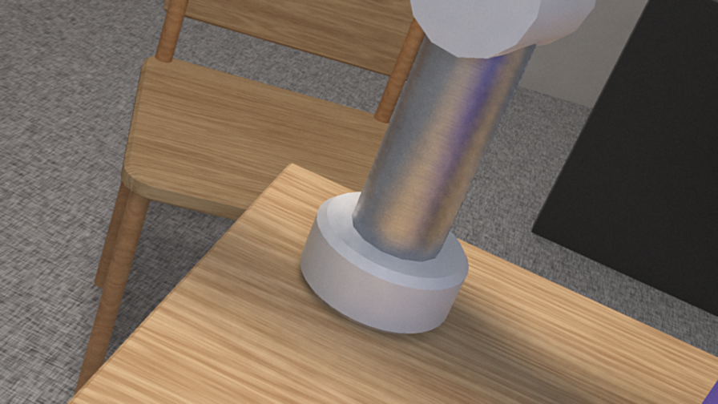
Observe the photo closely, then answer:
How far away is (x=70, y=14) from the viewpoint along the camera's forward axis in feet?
9.02

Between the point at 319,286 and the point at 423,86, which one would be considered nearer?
the point at 423,86

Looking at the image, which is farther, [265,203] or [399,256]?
[265,203]

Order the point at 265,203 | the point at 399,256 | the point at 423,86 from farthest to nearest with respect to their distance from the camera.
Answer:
1. the point at 265,203
2. the point at 399,256
3. the point at 423,86

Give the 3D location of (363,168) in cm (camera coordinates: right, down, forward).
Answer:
(0.7, -5.1, 146.4)

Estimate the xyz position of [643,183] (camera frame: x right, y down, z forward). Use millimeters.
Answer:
(725, -46, 2449)

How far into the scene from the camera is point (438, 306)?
0.47m

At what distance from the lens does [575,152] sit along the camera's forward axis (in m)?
2.46

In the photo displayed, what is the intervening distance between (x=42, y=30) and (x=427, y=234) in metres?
2.36

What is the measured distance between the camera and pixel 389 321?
1.516ft

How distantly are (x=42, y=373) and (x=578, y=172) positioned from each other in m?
1.48

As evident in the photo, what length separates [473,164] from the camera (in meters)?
0.45

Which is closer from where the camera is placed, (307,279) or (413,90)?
(413,90)

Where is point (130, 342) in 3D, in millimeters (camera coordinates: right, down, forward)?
(-95, 58, 400)

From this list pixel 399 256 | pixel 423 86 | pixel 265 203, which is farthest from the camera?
pixel 265 203

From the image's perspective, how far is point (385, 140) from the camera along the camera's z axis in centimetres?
46.0

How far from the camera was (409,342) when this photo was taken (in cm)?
47.0

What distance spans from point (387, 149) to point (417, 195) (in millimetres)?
27

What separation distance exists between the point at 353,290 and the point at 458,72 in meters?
0.12

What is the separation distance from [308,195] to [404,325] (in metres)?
0.13

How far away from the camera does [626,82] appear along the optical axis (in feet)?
7.75

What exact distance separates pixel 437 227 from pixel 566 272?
2.06 metres

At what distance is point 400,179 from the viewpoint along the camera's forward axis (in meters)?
0.45
